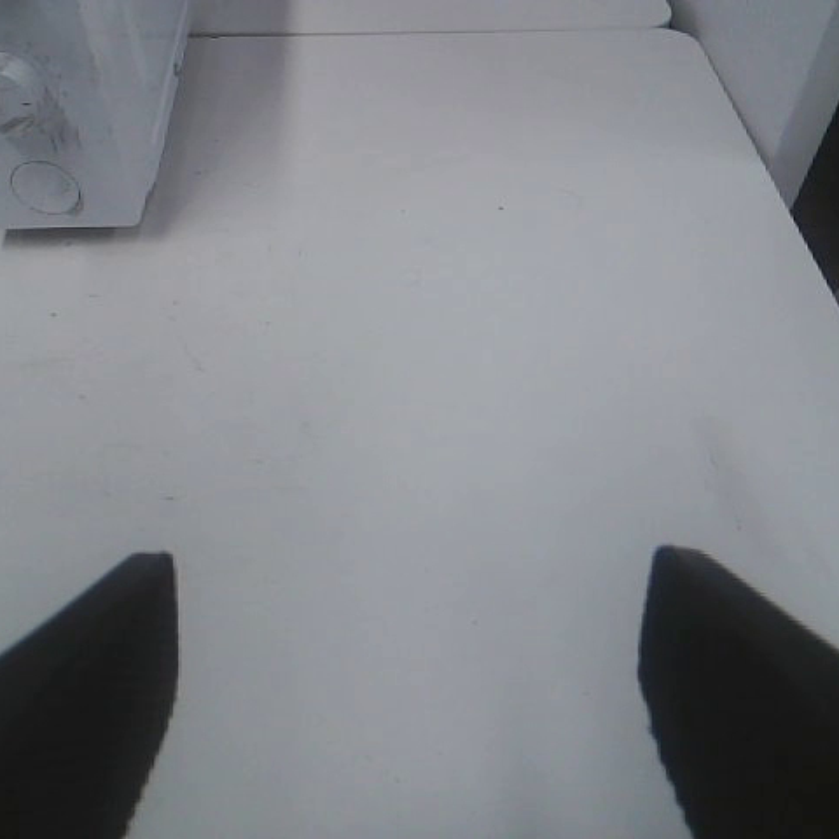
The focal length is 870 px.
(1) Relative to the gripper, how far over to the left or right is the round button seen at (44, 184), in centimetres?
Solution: left 19.4 cm
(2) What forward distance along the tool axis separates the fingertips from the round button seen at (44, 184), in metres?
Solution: about 0.398 m
